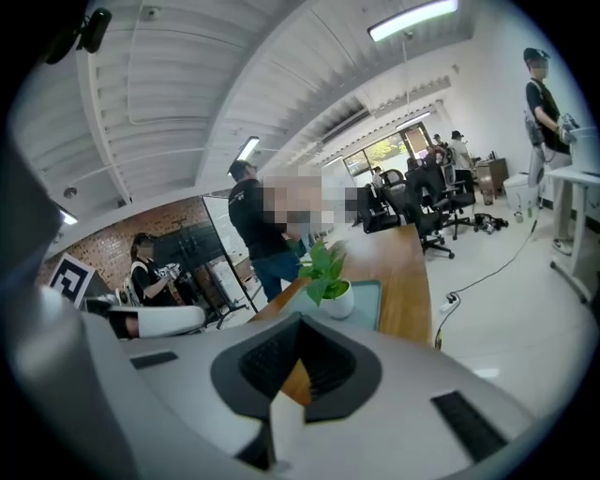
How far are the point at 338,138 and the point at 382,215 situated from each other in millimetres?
2679

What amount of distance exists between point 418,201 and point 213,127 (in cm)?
282.6

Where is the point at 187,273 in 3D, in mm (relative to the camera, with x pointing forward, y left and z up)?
(2106, 2003, -593)

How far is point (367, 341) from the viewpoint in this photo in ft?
0.20

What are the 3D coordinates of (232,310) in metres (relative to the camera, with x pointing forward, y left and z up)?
(2.398, 1.291, -1.350)

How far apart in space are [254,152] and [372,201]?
2636mm

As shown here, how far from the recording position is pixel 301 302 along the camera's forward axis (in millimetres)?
544

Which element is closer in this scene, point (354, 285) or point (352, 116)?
point (354, 285)

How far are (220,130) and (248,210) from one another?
2.29 metres

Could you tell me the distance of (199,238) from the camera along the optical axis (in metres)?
2.24

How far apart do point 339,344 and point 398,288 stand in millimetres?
435

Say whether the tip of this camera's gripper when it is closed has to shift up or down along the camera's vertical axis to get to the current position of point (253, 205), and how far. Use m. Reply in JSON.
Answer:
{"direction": "up", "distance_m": 0.282}

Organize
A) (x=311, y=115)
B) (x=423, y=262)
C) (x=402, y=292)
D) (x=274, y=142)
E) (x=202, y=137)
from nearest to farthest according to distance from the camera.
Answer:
1. (x=402, y=292)
2. (x=423, y=262)
3. (x=202, y=137)
4. (x=311, y=115)
5. (x=274, y=142)

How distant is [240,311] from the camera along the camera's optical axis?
7.857 ft

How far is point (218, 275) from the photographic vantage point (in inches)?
103.38

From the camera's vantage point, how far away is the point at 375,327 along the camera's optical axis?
0.29 m

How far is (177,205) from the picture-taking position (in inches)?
102.13

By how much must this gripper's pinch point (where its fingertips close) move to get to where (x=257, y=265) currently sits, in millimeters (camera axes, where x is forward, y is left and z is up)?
(961, 323, -148)

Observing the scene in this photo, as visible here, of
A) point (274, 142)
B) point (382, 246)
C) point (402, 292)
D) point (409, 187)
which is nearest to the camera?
point (402, 292)

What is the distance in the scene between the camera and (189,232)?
6.970 feet

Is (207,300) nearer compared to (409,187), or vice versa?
(409,187)

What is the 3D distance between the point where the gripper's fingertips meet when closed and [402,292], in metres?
0.41

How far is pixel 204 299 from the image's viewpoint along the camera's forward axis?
7.399 feet

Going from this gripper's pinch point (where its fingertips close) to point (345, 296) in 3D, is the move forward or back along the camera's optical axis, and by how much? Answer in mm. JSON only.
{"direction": "forward", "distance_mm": 261}

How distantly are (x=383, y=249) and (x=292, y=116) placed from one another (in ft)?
10.46

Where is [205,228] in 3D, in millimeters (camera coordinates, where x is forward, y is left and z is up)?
(2356, 1745, 216)

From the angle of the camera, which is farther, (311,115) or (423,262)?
(311,115)
